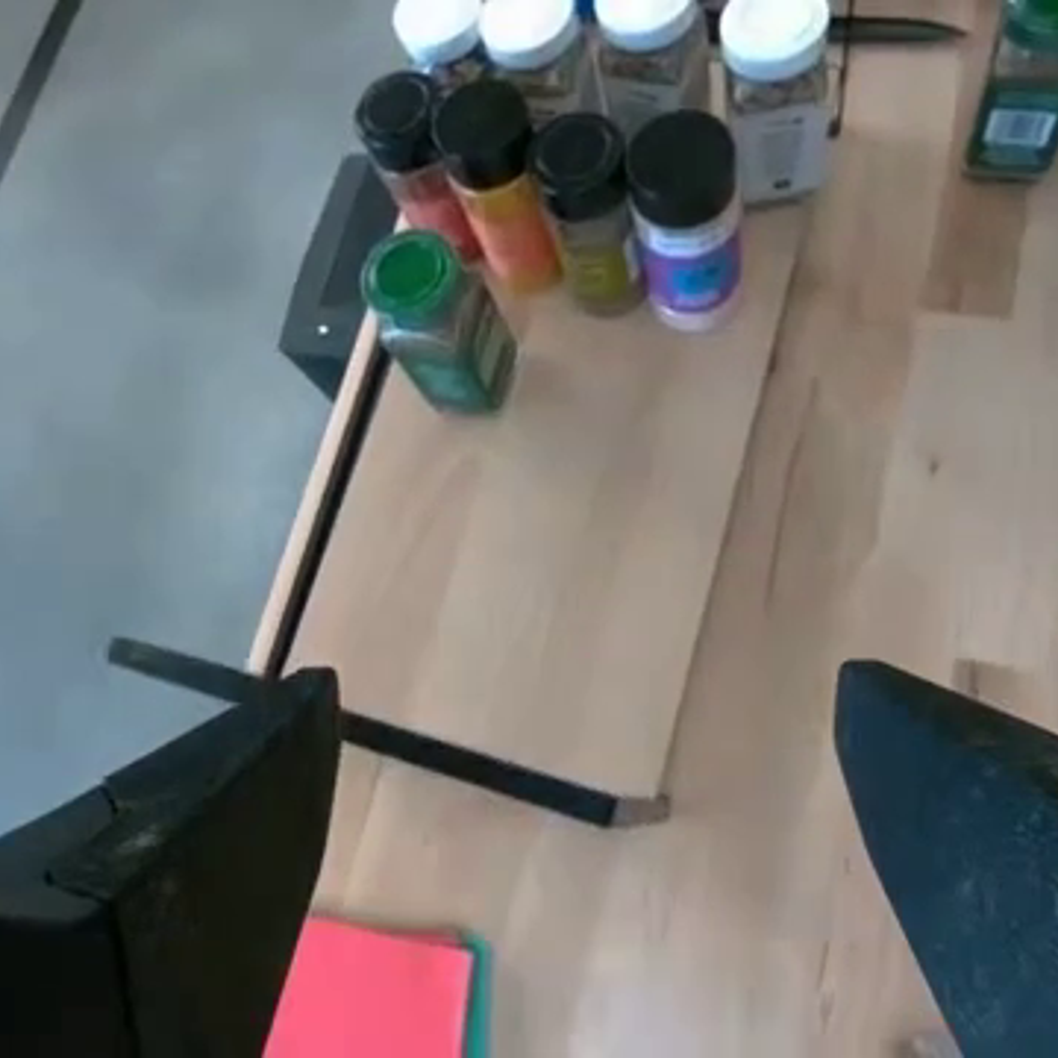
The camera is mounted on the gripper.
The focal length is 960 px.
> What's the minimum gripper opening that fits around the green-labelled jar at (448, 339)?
The green-labelled jar at (448, 339) is approximately 5.3 centimetres in width.
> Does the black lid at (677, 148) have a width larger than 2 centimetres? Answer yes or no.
Yes.
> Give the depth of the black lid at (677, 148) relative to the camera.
From the viewpoint of this photo, the black lid at (677, 148) is 39.3 centimetres away.
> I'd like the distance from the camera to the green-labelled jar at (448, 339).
The distance from the camera to the green-labelled jar at (448, 339) comes out to 42.6 centimetres.
